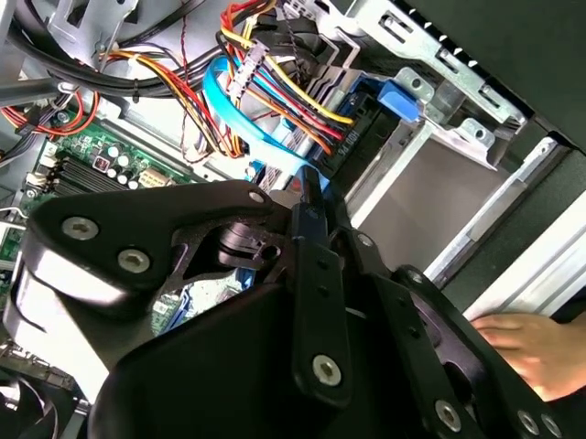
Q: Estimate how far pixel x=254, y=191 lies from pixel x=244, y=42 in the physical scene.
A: 5.5 cm
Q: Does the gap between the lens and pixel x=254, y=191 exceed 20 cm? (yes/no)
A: no
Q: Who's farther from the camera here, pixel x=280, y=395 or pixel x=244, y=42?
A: pixel x=244, y=42
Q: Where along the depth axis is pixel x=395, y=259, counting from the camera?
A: 23.4 cm
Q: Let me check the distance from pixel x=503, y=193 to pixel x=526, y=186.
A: 0.9 cm
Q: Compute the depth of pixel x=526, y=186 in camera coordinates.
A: 15.0 cm
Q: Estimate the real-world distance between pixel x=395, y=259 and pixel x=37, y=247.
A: 20.3 cm
